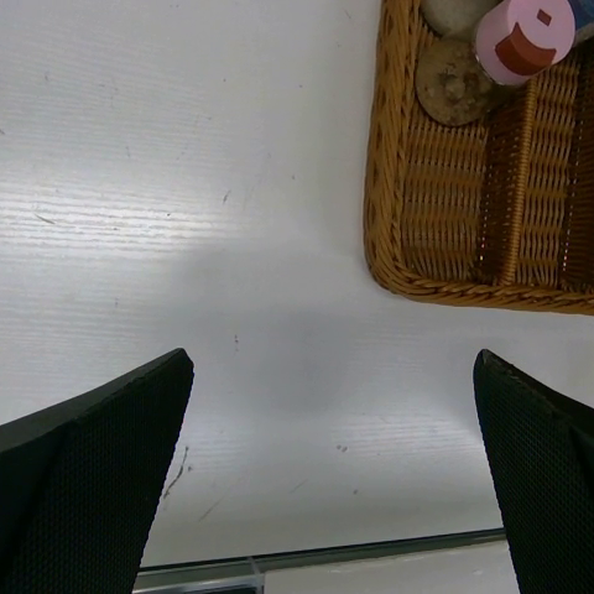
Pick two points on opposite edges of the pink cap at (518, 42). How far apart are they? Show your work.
True size ≈ 5.5 cm
Edge pixels: (475, 42), (572, 42)
Size in pixels = 572 − 475 = 97 px
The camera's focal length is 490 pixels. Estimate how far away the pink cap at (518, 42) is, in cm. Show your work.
Depth = focal length × true size ÷ size in pixels = 490 × 5.5 ÷ 97 = 27.8 cm
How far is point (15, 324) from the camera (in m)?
0.312
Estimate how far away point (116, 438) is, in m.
0.101
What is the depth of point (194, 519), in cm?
35.9
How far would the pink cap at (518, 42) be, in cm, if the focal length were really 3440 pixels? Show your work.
Depth = focal length × true size ÷ size in pixels = 3440 × 5.5 ÷ 97 = 195.1 cm
